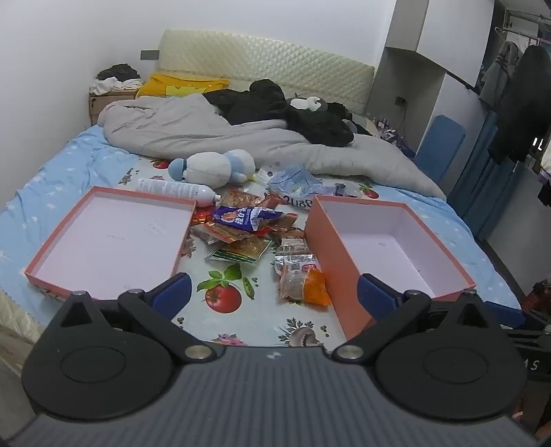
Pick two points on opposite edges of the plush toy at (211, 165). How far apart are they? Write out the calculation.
True size ~ 10.6 cm
Edges: (210, 151), (213, 188)
Size in pixels = sqrt((213 - 210)**2 + (188 - 151)**2) = 37 px
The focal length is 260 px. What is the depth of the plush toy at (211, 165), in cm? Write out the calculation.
Depth = focal length * true size / size in pixels = 260 * 10.6 / 37 = 74.5 cm
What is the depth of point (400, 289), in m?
0.569
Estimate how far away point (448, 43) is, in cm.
132.3
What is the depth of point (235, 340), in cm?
39.2
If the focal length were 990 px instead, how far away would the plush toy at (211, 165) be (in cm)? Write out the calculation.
Depth = focal length * true size / size in pixels = 990 * 10.6 / 37 = 283.6 cm
